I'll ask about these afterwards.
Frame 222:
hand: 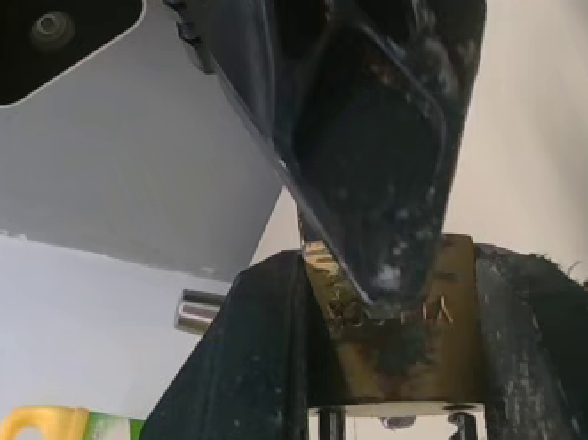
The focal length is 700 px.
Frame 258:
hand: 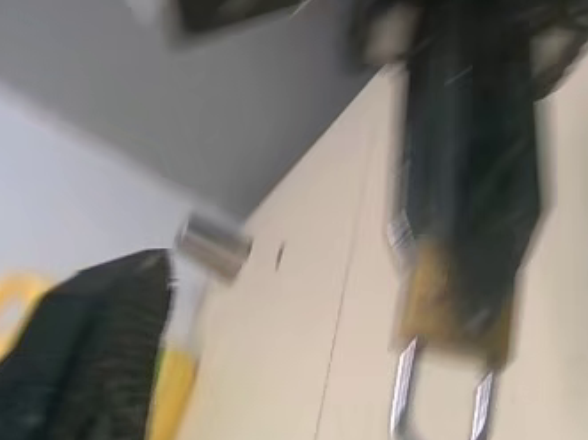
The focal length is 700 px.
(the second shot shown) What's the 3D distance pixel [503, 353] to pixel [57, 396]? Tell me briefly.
The estimated distance from pixel [57, 396] to pixel [503, 353] is 8.8 centimeters.
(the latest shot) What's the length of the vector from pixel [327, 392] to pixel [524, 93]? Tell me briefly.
Pixel [327, 392] and pixel [524, 93] sit about 31.0 centimeters from each other.
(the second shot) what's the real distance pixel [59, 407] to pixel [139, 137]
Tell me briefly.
The straight-line distance between pixel [59, 407] and pixel [139, 137] is 77.1 centimeters.
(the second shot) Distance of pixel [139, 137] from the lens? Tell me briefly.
The z-distance from the camera to pixel [139, 137] is 81.2 centimeters.
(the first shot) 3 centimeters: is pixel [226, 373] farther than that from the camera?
Yes.
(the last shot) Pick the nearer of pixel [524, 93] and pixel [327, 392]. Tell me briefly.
Between pixel [524, 93] and pixel [327, 392], the one closer to the camera is pixel [524, 93].
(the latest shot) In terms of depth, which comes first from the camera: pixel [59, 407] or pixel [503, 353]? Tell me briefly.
Between pixel [59, 407] and pixel [503, 353], the one more in the foreground is pixel [59, 407].
